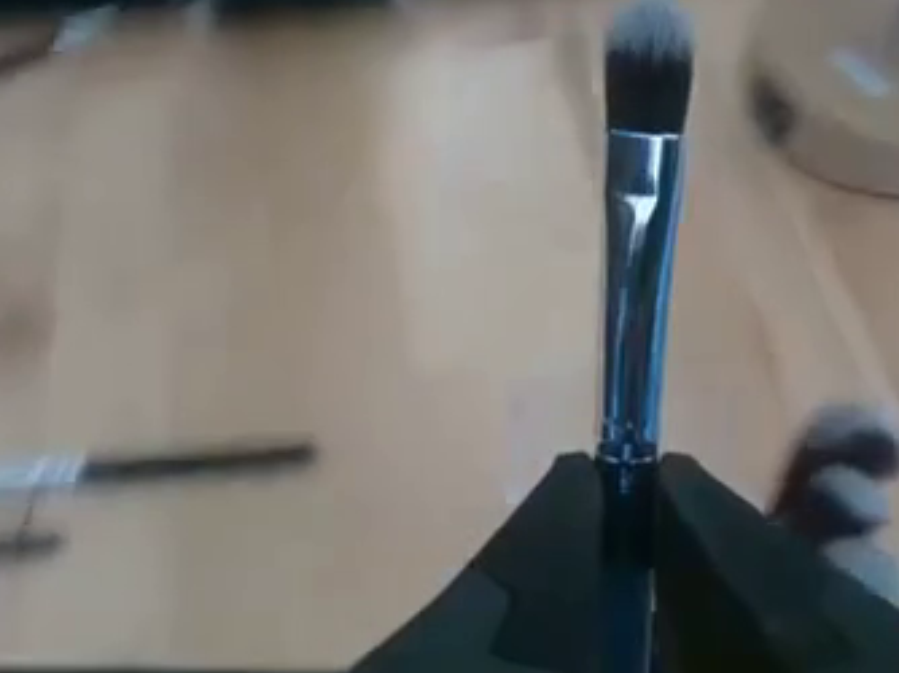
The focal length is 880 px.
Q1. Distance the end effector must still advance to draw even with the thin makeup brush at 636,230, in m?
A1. 0.009 metres

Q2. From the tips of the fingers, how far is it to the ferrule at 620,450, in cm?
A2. 0.9 centimetres

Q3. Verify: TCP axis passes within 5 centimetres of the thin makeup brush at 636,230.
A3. yes

